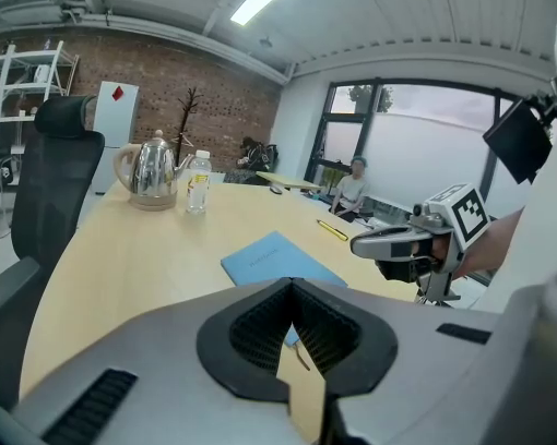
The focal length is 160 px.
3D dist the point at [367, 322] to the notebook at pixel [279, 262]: 0.29 m
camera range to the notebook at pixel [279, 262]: 0.34 m
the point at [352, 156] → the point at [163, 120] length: 3.29 m
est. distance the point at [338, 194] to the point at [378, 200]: 0.62 m
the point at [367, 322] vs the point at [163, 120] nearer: The point at [367, 322]
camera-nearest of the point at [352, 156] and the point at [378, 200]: The point at [378, 200]
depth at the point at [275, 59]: 2.41 m
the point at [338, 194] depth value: 2.19 m
